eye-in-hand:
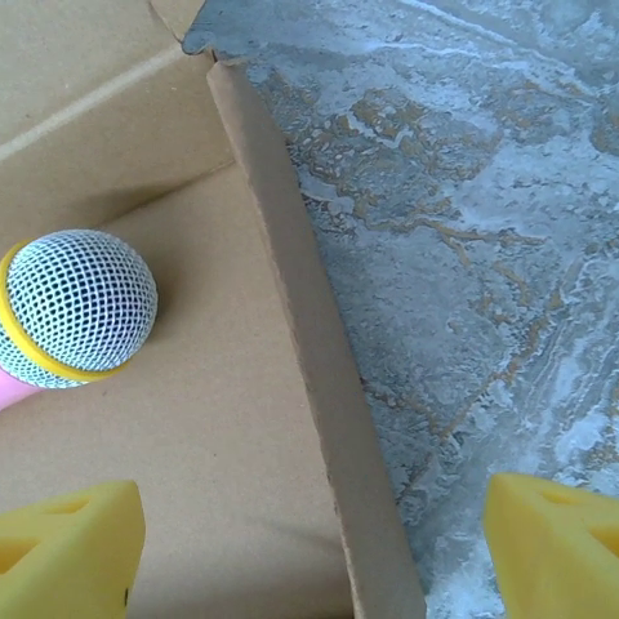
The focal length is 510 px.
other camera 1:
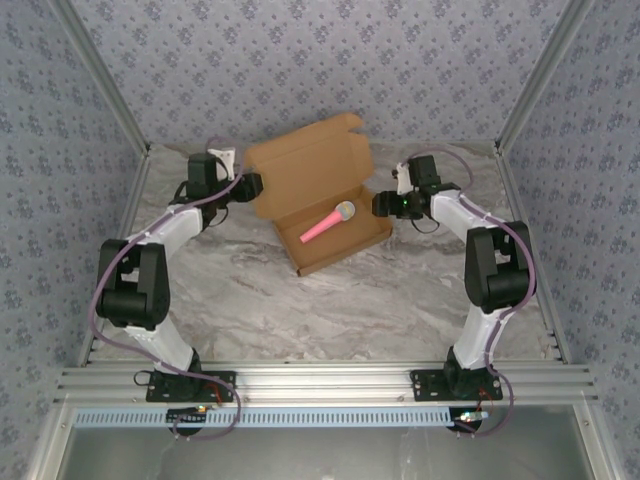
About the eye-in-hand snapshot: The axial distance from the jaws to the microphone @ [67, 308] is 63 millimeters.
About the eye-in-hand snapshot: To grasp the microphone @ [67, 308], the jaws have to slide left.
